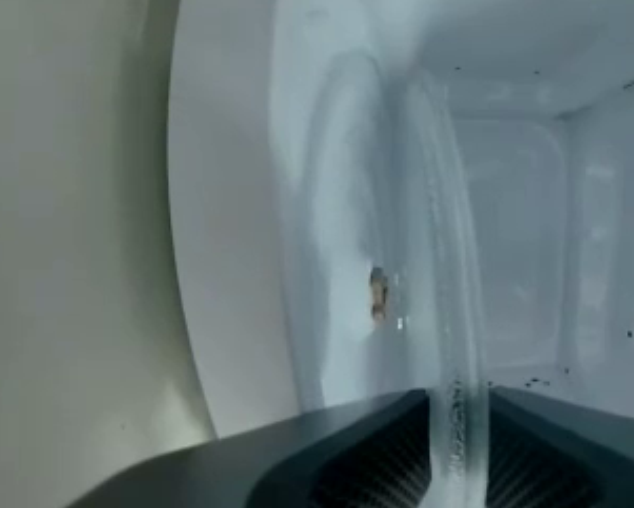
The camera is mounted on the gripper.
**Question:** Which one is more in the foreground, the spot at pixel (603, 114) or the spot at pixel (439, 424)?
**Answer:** the spot at pixel (439, 424)

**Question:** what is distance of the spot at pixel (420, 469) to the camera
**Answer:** ~9.4 centimetres

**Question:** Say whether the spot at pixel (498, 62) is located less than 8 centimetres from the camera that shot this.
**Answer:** no

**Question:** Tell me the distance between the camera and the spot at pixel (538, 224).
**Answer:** ~25.8 centimetres

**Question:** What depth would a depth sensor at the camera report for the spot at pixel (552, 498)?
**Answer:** ~5.0 centimetres

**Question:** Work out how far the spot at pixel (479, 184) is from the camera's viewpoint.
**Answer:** ~27.4 centimetres

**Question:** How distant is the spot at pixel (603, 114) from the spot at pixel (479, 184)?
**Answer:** ~13.3 centimetres

